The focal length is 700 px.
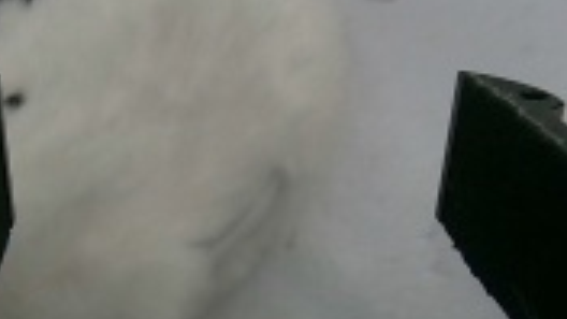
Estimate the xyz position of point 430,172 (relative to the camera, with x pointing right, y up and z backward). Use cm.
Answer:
(3.0, -0.3, -15.5)

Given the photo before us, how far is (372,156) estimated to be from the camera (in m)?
0.16

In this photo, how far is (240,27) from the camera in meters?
0.14

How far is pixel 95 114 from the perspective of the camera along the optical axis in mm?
134

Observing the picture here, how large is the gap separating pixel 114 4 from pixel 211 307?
6.7cm

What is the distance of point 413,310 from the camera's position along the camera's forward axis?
138 millimetres

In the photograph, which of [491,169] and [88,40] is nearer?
[491,169]

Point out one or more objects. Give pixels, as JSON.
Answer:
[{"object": "plush", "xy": [14, 98]}]

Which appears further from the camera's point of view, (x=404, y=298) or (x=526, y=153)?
(x=404, y=298)

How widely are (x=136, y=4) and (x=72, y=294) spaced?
63 mm

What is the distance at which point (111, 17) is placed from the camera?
14.5cm

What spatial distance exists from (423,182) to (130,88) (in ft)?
0.21

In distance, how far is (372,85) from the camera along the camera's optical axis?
0.17 metres

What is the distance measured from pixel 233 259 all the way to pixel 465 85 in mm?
57

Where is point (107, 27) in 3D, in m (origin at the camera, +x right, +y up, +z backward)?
(-0.037, 0.028, -0.144)

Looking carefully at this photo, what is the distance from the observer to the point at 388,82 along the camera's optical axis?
0.551 feet

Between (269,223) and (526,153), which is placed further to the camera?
(269,223)

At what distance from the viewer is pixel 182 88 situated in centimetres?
13.8
